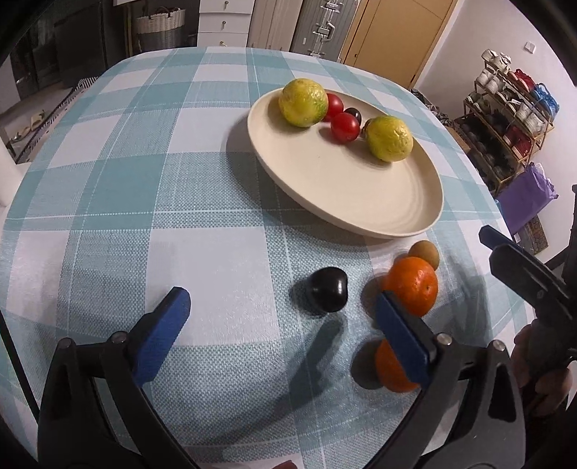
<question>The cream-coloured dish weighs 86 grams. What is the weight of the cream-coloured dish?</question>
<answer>The cream-coloured dish weighs 86 grams.</answer>
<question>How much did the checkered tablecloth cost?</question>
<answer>The photo can't tell us what the tablecloth cost.</answer>
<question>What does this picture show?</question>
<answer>A gripper with black and blue fingers reaches over a table with a checkered cloth, where several fruits lie in and around a cream-coloured dish.</answer>
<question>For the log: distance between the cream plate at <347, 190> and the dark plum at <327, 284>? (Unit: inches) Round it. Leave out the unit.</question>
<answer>4</answer>
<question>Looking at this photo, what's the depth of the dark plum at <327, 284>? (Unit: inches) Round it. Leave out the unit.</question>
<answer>5</answer>
